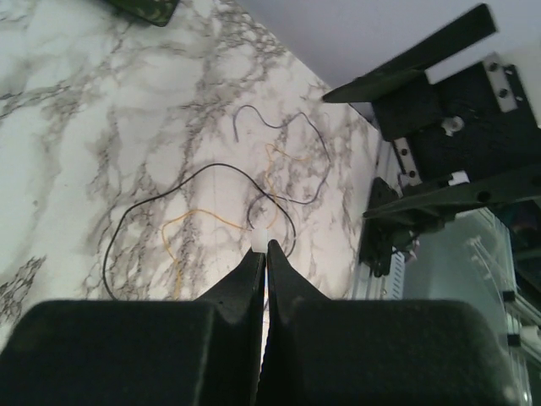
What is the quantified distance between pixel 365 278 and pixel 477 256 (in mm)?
445

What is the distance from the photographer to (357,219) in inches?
23.73

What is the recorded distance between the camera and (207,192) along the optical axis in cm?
44.5

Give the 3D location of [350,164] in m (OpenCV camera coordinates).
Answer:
(0.157, -0.077, 0.648)

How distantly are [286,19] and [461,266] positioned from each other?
683 mm

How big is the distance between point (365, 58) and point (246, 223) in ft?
1.625

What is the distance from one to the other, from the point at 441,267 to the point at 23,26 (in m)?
0.816

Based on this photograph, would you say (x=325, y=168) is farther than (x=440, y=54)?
Yes

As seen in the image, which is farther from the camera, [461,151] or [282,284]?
[461,151]

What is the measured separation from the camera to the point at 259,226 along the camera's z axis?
47.5 cm

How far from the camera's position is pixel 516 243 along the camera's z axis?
8.660 feet

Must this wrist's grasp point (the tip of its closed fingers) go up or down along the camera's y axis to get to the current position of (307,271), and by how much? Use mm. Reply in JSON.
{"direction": "down", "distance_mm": 83}

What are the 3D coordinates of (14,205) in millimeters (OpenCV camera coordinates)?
(-248, 2, 318)

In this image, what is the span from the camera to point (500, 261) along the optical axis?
0.899 metres

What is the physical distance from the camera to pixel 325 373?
0.029m

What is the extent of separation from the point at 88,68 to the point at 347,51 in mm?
531

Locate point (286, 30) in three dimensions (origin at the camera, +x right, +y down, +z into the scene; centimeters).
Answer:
(3.7, -38.1, 72.4)

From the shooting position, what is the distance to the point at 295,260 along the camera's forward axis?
0.489 m

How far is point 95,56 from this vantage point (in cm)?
42.1

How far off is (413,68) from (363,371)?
255 mm

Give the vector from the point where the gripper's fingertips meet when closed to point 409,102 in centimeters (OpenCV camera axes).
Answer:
(12.0, -10.1, 11.9)

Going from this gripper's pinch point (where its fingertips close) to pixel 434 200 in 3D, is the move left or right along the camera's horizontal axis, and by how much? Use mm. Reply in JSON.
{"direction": "right", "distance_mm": 121}

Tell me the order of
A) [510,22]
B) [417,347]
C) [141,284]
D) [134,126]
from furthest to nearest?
[510,22] → [134,126] → [141,284] → [417,347]

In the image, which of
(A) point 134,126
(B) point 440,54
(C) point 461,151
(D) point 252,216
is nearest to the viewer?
(B) point 440,54

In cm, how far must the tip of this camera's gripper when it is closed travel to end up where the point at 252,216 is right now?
32.4

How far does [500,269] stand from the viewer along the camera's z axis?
87.8 cm

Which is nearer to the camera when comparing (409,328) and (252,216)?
(409,328)
